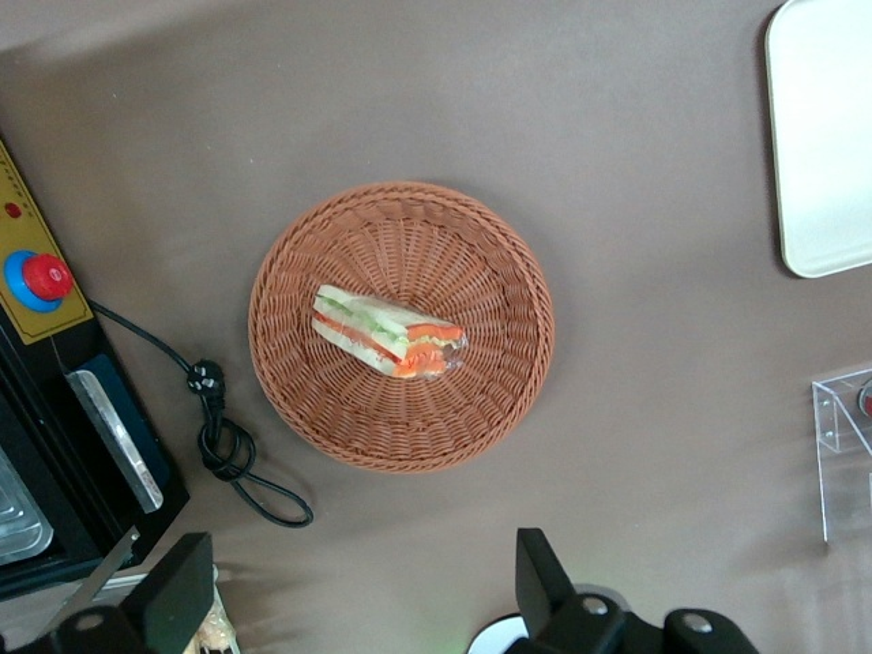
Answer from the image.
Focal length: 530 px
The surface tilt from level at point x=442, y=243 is 10 deg.
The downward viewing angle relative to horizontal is 74 deg.
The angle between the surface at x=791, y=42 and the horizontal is 1 deg.
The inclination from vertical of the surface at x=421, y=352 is 27 deg.
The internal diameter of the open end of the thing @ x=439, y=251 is 27.3 cm.
